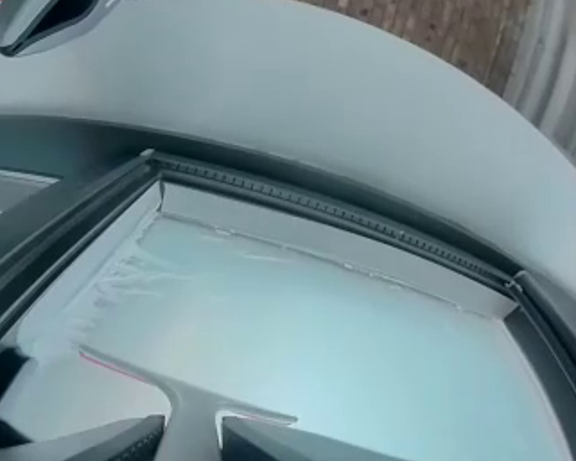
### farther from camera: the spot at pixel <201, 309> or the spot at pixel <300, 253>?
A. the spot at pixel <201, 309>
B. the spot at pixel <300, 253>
B.

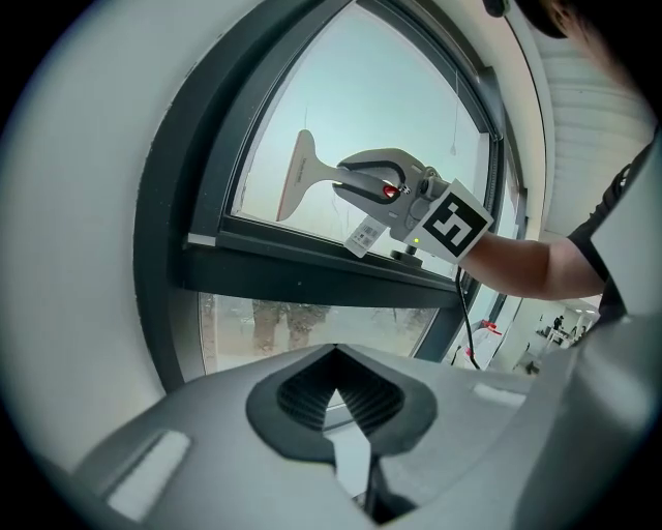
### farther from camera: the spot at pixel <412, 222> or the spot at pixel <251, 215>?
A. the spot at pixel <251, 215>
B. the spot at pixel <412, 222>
A.

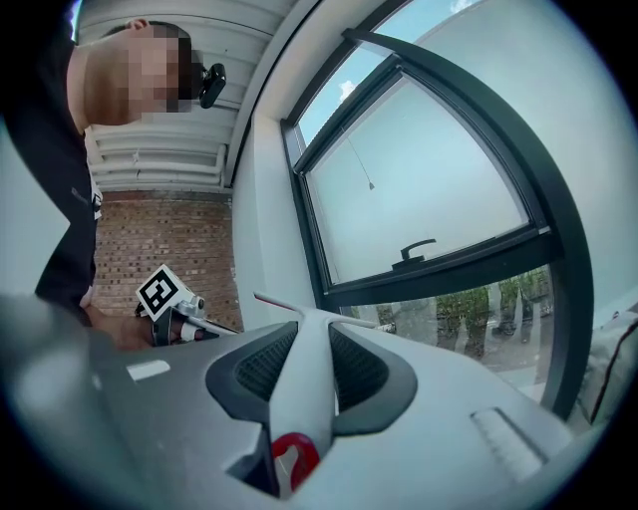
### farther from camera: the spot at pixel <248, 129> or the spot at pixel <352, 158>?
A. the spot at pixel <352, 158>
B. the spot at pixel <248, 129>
B.

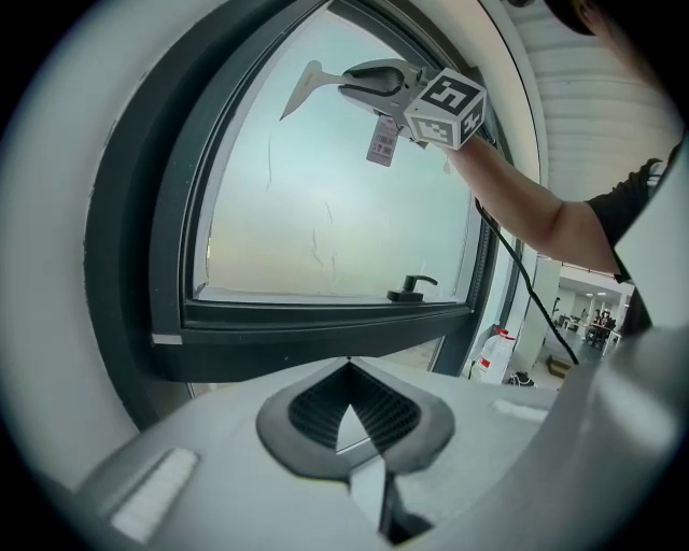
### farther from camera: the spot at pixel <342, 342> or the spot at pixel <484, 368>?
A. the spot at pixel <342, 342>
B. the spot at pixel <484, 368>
B.

